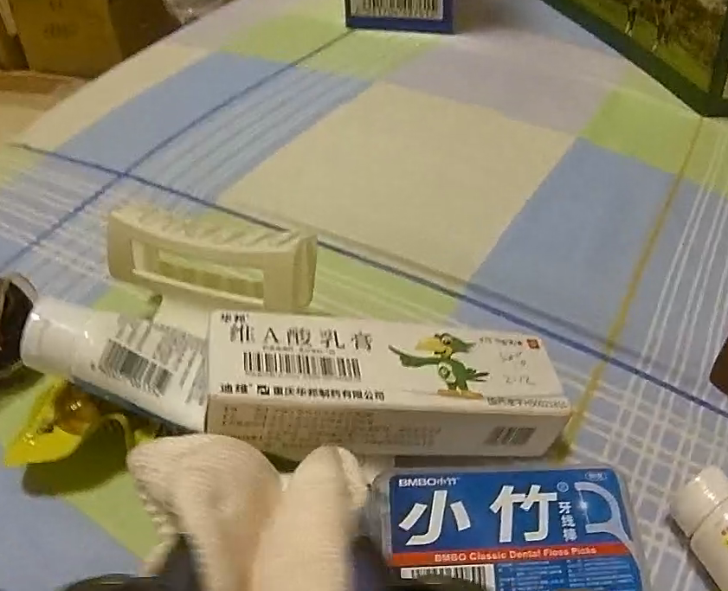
The depth at the surface at (x=136, y=85) is 46.7 centimeters.
The surface at (x=405, y=542) is at a depth of 17.5 centimeters.
Measured from the camera, the surface at (x=26, y=515) is 20.8 centimeters away.
Between the surface at (x=207, y=452) and the surface at (x=275, y=202), the one more in the foreground is the surface at (x=207, y=452).
